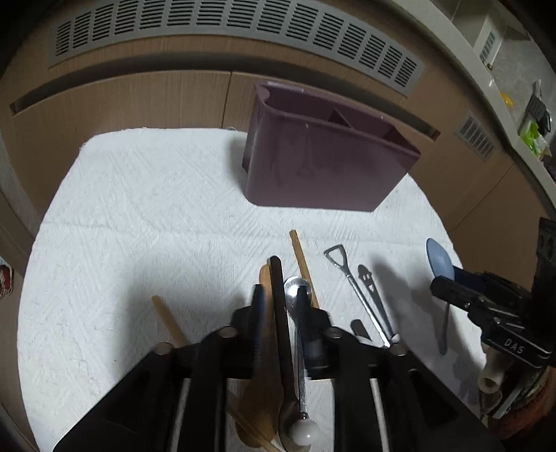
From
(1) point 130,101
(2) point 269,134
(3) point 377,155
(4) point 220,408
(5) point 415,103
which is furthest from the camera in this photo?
(5) point 415,103

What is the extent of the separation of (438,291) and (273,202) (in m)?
0.18

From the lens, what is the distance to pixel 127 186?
18.6 centimetres

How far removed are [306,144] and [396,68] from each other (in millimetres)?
259

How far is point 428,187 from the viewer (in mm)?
495

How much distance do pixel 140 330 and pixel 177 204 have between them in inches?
4.84

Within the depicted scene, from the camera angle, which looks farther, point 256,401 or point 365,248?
point 365,248

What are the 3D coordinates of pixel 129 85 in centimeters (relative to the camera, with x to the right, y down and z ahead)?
(-20.5, -20.6, 18.3)

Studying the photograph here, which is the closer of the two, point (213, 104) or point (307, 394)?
point (307, 394)

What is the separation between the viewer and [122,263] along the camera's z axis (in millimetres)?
144

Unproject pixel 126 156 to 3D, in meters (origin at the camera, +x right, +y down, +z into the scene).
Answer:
(-0.196, -0.101, 0.210)

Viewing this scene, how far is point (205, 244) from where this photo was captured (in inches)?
7.04

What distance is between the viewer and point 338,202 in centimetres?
23.8

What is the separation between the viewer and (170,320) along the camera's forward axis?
0.14 m

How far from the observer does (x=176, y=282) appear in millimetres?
153

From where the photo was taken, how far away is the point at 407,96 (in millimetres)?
267

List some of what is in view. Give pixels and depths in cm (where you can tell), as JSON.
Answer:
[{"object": "metal spoon", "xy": [293, 292]}, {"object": "metal opener", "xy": [348, 275], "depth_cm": 20.1}, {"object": "dark-handled utensil", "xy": [280, 330]}, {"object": "purple divided caddy", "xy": [323, 167], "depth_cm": 18.8}, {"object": "white towel", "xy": [139, 209], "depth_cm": 17.7}, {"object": "wooden spoon", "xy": [259, 393], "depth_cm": 11.8}]

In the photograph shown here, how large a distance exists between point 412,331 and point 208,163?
30.4 cm
